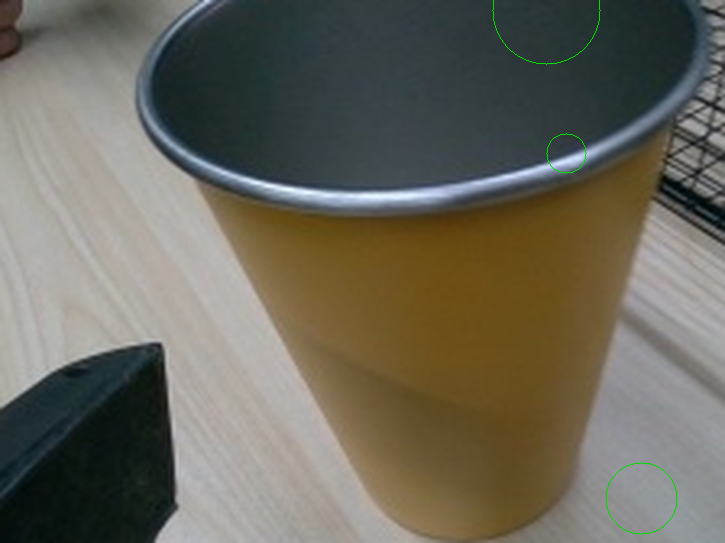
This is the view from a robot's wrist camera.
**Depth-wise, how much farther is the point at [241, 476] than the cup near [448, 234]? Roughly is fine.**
101 mm

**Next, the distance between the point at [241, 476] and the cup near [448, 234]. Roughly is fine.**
125 mm

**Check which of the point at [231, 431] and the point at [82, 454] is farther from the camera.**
the point at [231, 431]

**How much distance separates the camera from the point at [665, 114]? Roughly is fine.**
84 mm

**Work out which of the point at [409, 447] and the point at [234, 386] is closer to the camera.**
the point at [409, 447]

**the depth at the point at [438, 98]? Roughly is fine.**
160 mm

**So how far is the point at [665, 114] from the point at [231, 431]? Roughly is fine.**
150 mm

